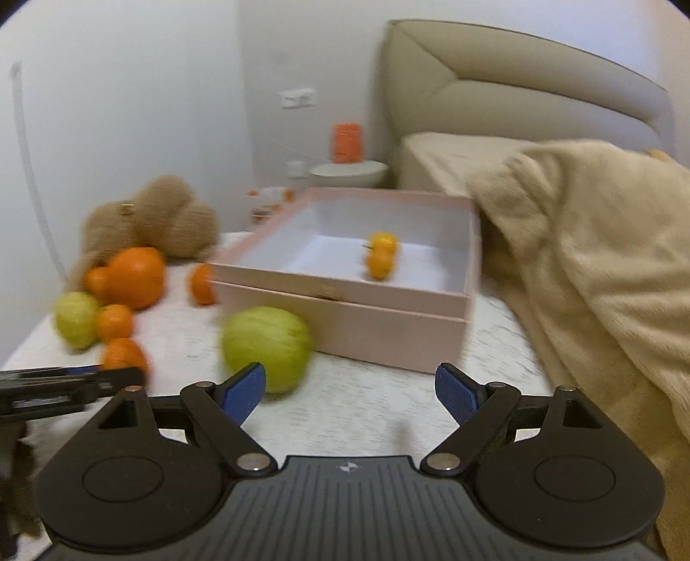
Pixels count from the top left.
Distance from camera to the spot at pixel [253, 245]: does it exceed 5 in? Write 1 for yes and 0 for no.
1
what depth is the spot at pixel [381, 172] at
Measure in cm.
136.7
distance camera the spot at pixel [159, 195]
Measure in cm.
34.1
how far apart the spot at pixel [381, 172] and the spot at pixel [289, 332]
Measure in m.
1.305
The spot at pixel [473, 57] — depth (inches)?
41.7
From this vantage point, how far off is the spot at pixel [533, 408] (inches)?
3.1
